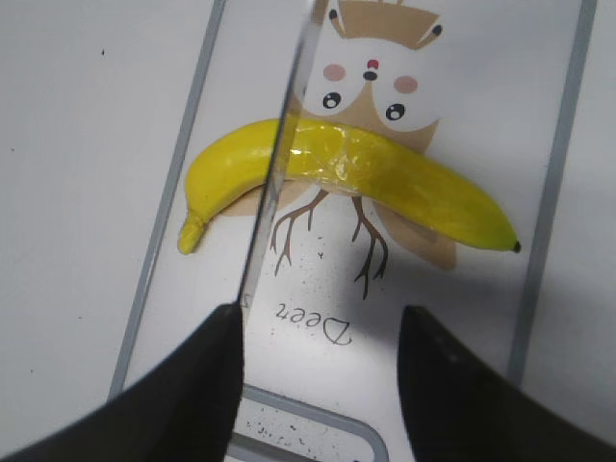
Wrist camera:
Depth of the spot at pixel <561, 179> from the viewer? A rough figure will do.
Answer: About 24 cm.
Give the range difference of the spot at pixel <176, 96> relative to the spot at pixel <423, 376>. A rough figure will do.
Answer: About 18 cm.
Who's closer to the camera, the spot at pixel <6, 207> or the spot at pixel <500, 35>?
Answer: The spot at pixel <500, 35>.
Compute the norm of the vector from the spot at pixel <6, 207> to the spot at pixel <176, 96>. A rough figure will do.
Answer: About 13 cm.
quick q: the spot at pixel <389, 316> under 10 cm from the cam? True or false?
Answer: False.
